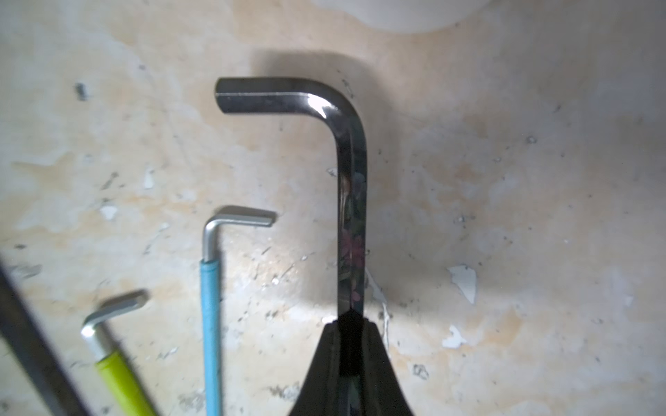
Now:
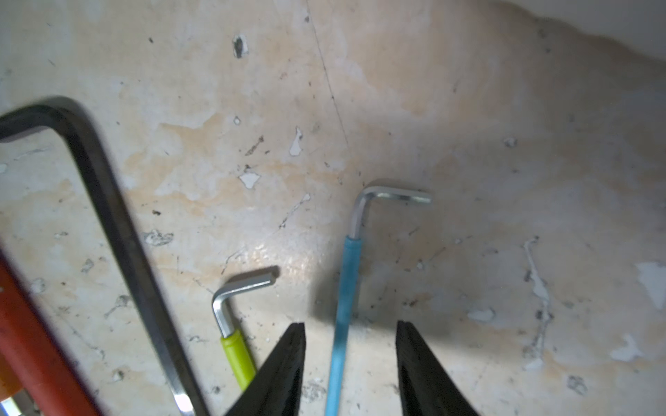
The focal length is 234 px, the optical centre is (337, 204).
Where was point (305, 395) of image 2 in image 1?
[191, 406]
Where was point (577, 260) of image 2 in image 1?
[403, 268]
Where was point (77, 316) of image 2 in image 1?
out of view
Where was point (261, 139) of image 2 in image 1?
[115, 175]
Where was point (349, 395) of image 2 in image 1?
[231, 401]
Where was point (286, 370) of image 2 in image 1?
on the gripper
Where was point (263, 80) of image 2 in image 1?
[108, 121]
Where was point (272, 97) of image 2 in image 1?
[120, 136]
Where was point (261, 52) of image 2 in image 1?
[103, 96]
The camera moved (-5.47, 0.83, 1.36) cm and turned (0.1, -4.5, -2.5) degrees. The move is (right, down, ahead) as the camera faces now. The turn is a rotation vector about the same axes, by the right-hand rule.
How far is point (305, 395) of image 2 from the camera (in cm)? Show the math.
In image 1: (191, 406)
Lens distortion: small, but non-square pixels can throw off triangulation
Depth by eye ~ 11.3 cm
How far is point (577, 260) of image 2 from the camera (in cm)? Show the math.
In image 1: (403, 268)
Lens distortion: small
Corrected for the turn = (403, 268) rotated by (-0.1, 4.5, 2.5) degrees = (420, 273)
Shift in x = 420 - 577 = -157 px
Pixels from centre = 420 - 337 = 83 px
Depth = (focal length * move right - pixels from centre * move ahead) / shift = (234 * (-5.47) - 83 * 1.36) / (-157) = (-1279.98 - 112.88) / (-157) = -1392.86 / (-157) = 8.9 cm
